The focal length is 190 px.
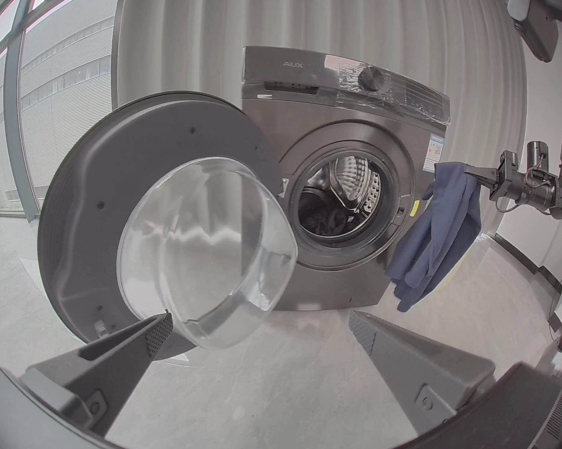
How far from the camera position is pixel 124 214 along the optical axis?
0.151 meters

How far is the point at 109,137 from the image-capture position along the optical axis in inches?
4.54

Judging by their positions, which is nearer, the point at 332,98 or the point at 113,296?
the point at 113,296

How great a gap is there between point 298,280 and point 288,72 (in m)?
0.601

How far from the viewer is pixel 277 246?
0.348 m

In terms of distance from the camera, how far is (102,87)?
631 millimetres

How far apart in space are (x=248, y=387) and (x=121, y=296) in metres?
0.508

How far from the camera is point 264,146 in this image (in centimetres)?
31.9

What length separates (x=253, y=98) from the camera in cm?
36.2

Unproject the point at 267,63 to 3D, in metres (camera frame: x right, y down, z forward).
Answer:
(-0.018, -0.342, 0.324)

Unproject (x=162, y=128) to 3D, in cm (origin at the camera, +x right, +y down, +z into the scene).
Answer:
(-12.0, -10.0, 15.6)

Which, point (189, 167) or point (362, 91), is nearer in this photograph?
point (189, 167)

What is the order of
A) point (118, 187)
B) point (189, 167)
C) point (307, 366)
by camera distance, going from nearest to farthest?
point (118, 187) → point (189, 167) → point (307, 366)

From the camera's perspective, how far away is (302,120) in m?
0.398

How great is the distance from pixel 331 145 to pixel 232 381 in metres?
0.727

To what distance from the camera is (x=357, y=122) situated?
413 mm

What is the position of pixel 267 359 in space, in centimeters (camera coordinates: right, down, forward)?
(-3.5, 44.8, 54.8)

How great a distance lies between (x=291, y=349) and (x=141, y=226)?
0.633 meters

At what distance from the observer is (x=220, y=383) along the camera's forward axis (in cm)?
44.9

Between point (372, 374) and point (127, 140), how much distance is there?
0.842 meters

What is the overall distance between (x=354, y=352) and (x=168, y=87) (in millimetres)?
1377

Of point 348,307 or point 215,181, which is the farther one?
point 348,307

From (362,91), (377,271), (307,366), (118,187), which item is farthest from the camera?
(377,271)
